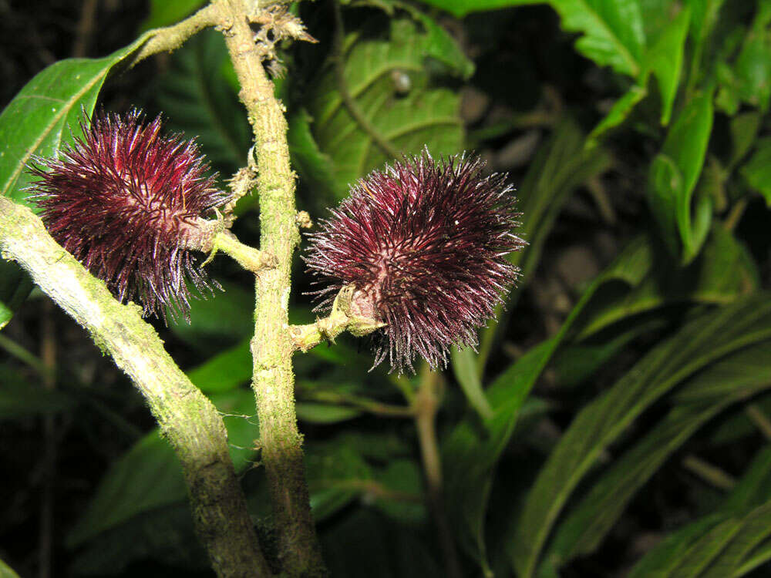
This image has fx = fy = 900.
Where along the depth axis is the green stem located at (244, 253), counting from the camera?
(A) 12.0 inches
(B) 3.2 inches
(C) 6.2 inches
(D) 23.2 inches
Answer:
(C) 6.2 inches
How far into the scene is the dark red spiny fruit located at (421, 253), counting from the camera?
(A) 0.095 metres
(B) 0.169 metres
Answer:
(B) 0.169 metres
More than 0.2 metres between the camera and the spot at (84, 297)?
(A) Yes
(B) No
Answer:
(B) No
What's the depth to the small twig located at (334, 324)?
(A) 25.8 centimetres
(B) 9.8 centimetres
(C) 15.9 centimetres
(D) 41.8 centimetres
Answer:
(C) 15.9 centimetres
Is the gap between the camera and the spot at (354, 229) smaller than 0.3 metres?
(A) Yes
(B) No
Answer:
(A) Yes
